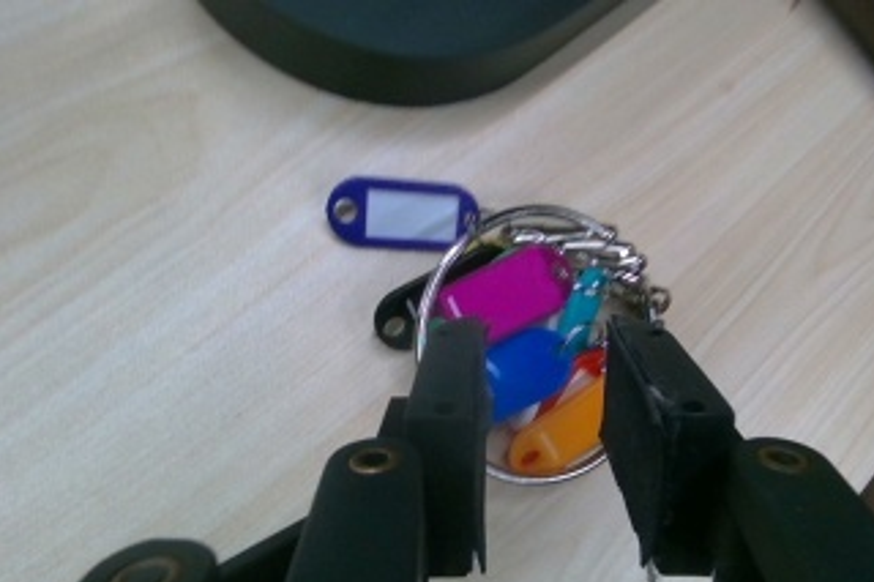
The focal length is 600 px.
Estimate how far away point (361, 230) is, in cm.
18.4
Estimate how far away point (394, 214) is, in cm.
18.5
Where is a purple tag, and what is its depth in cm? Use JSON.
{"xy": [514, 293], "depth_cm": 17.2}
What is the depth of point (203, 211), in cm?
17.6
